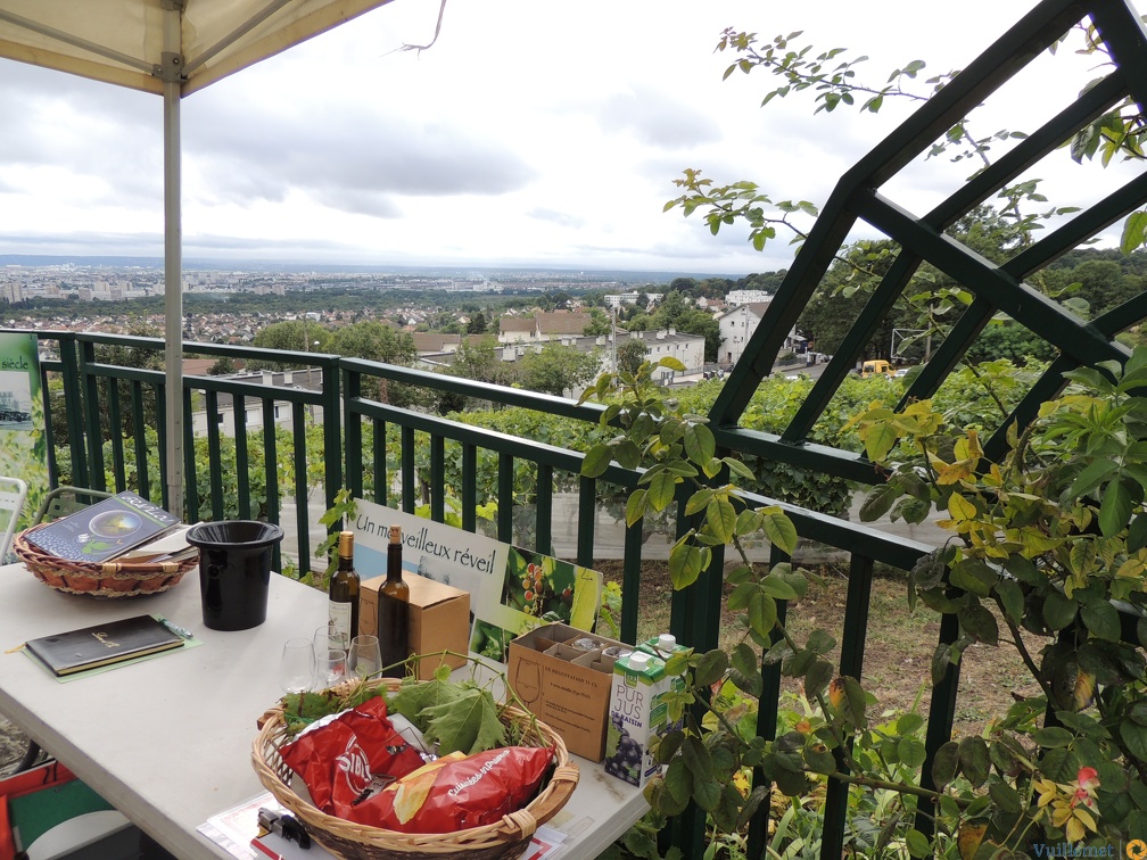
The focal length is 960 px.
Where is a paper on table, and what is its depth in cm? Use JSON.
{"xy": [120, 663], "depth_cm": 165.8}
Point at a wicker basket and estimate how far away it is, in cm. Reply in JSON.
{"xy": [99, 573], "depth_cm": 185.1}
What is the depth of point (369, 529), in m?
2.088
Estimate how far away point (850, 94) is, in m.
1.984
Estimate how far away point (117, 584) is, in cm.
187.2
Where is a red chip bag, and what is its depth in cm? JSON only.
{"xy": [456, 793], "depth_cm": 119.8}
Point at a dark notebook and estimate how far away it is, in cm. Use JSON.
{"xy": [104, 644], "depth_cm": 170.0}
